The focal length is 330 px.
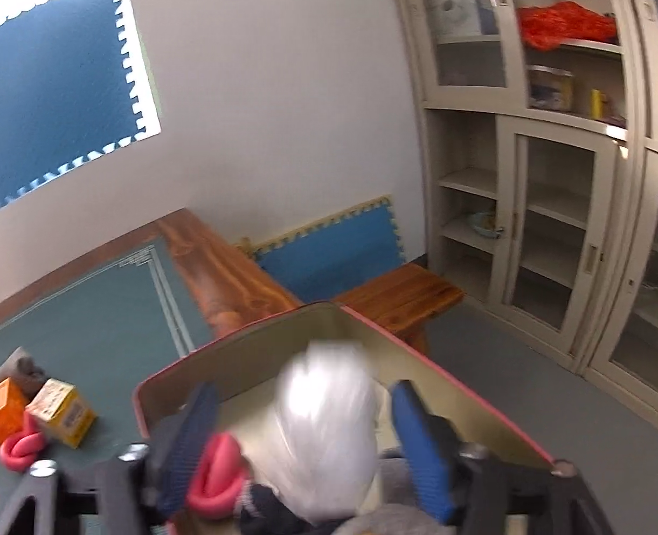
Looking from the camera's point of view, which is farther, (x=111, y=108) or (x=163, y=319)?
(x=111, y=108)

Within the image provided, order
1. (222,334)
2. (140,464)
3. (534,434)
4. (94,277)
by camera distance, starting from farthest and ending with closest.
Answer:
(534,434) → (94,277) → (222,334) → (140,464)

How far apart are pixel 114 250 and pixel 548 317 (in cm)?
147.9

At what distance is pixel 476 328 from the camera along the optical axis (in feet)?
4.259

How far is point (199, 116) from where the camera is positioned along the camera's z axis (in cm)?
77.3

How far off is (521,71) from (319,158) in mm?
741

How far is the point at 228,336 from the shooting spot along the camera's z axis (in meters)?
0.238

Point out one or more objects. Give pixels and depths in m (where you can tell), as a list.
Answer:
- white plastic bag [329,433]
- beige glass-door cabinet [579,201]
- pink box [417,363]: 0.203 m
- low wooden bench [395,293]: 0.862 m

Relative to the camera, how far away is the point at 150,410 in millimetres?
196

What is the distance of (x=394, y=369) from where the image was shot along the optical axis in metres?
0.228

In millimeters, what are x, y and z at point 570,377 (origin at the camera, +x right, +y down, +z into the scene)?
(945, 389, 973)

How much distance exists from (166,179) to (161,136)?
4.70 inches

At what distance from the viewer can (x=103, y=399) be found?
0.855 feet

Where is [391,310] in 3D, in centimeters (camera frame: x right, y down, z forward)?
(15.6, 10.4, 80.7)

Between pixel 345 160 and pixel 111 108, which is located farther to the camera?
pixel 345 160

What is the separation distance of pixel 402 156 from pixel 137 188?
94.9 centimetres

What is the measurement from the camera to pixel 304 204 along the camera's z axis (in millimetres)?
1058

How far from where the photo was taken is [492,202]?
141.4 cm
